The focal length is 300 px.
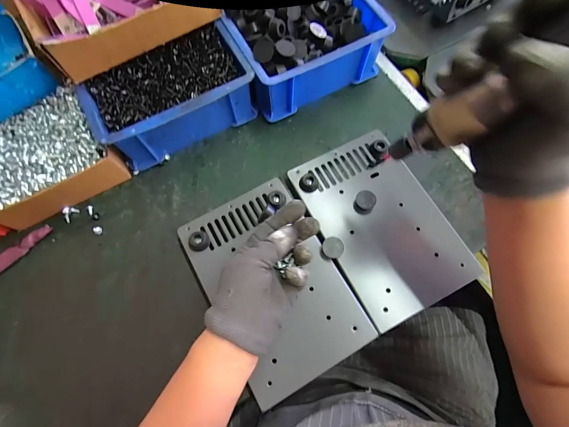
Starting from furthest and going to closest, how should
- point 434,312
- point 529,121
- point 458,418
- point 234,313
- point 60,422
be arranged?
1. point 434,312
2. point 458,418
3. point 60,422
4. point 234,313
5. point 529,121

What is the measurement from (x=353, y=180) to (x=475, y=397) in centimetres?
36.9

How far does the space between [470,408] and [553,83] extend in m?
0.461

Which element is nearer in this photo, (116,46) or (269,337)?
(269,337)

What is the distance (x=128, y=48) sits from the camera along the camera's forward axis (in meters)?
0.365

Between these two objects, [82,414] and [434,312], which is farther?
[434,312]

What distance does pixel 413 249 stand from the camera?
14.54 inches

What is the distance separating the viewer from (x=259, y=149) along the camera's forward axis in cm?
43.4

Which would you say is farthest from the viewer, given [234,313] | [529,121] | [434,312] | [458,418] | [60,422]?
[434,312]

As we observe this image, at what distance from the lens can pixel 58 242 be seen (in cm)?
39.2

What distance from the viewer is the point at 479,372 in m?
0.463

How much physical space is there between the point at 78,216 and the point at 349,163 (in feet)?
1.228

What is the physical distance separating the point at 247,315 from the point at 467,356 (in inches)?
16.18

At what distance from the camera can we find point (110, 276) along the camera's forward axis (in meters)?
0.377

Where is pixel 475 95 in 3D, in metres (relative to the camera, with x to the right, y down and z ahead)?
(0.122, -0.075, 0.191)

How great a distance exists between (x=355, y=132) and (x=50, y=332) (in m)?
0.473

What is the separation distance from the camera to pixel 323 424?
315 mm

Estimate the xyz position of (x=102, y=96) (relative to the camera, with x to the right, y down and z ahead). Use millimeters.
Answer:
(-230, -147, 377)

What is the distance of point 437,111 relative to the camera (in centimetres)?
21.5

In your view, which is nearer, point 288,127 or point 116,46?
point 116,46

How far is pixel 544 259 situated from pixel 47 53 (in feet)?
1.663

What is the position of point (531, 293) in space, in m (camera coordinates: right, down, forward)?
(0.194, 0.063, 0.234)

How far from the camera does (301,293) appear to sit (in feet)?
1.156
